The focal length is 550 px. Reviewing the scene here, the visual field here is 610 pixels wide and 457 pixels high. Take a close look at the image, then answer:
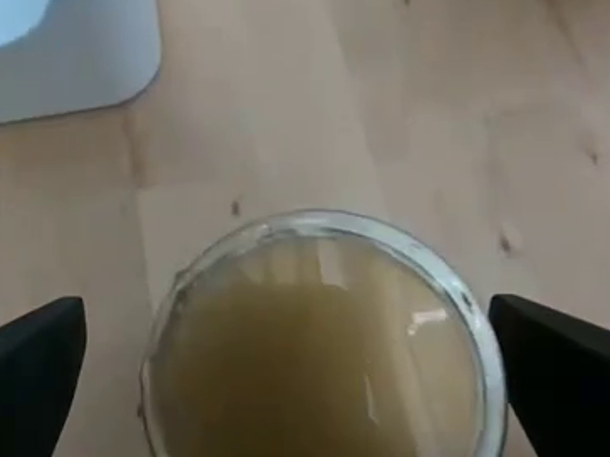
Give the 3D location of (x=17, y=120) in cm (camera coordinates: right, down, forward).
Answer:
(-11.7, -4.4, 20.7)

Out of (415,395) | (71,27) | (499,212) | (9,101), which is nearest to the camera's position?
(415,395)

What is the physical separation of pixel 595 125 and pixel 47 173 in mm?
215

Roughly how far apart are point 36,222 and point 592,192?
0.212 metres

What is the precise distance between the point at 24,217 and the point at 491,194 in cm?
17.9

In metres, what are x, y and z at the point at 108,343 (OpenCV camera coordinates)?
(-0.071, 0.042, 0.190)

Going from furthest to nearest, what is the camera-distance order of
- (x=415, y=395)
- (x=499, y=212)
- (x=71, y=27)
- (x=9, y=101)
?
(x=499, y=212), (x=9, y=101), (x=71, y=27), (x=415, y=395)

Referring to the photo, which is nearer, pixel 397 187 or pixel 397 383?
pixel 397 383

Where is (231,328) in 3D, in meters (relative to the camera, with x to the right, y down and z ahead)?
(-0.013, 0.017, 0.090)

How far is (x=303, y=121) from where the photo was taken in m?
0.217

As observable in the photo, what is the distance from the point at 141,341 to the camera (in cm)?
19.1

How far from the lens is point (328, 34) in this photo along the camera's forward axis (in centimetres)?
22.8

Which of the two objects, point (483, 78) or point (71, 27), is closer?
point (71, 27)

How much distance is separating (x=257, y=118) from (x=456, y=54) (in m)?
0.085

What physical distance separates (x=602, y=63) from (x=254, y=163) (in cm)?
14.5

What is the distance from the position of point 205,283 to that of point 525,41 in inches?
7.73

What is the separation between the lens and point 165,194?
205 mm

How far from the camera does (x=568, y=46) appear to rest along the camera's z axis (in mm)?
234

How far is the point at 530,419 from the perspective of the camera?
0.325 ft

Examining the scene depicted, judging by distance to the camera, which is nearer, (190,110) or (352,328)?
(352,328)

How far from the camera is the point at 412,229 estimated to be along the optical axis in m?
0.209

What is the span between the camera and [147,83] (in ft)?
0.694

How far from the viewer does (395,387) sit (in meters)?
0.089
